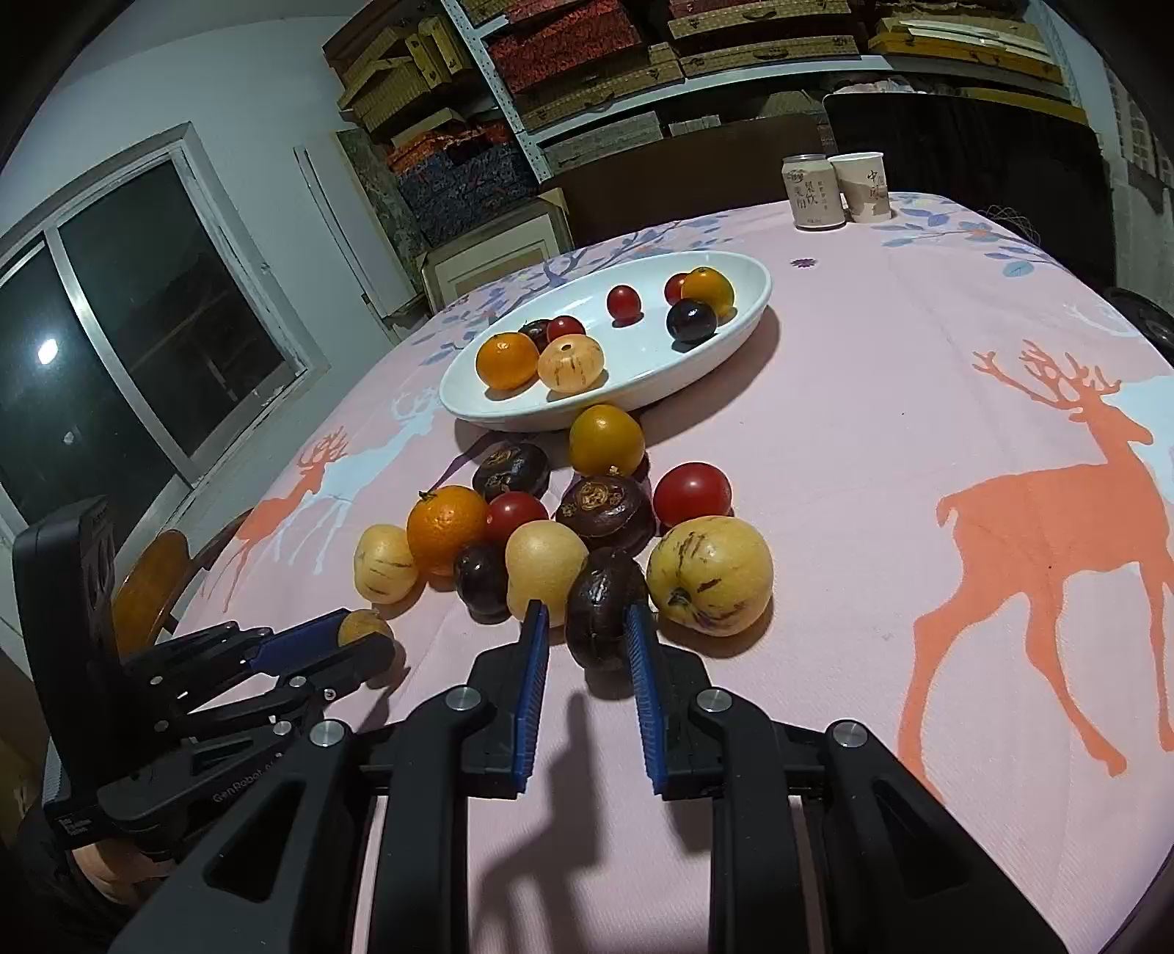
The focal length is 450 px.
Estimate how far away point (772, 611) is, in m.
0.144
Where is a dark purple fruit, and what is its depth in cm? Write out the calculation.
Position in the image: (602, 609)
Opposite edges: (583, 667), (622, 551)
Size in pixels = sqrt((622 - 583)**2 + (667 - 551)**2) = 122 px
Actual size ~ 3.9 cm
Depth = focal length * actual size / size in pixels = 450 * 3.9 / 122 = 14.4 cm
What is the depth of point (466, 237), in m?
1.408
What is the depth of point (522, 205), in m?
1.280
